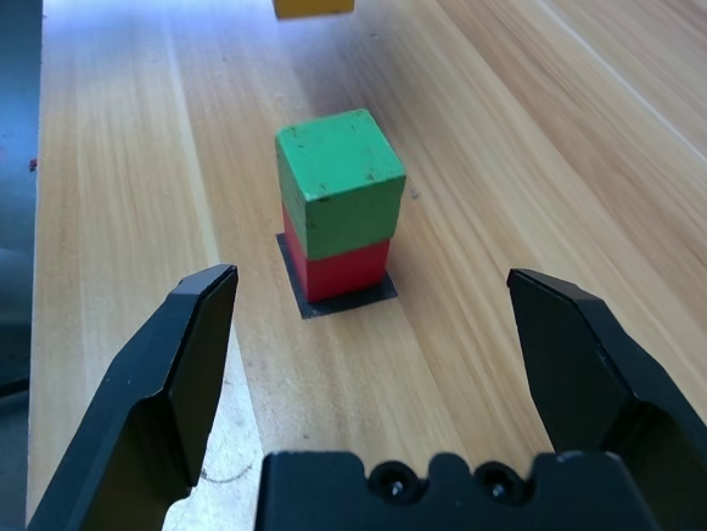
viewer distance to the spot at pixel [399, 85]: 335 mm
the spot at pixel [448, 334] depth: 231 mm
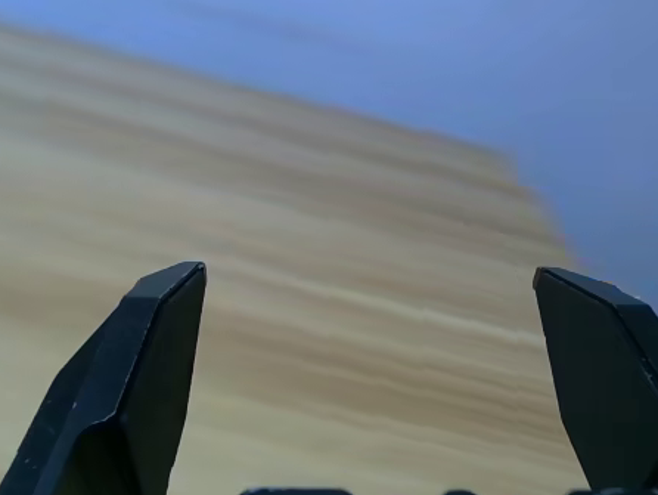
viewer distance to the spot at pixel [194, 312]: 118 mm
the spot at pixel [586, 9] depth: 982 mm
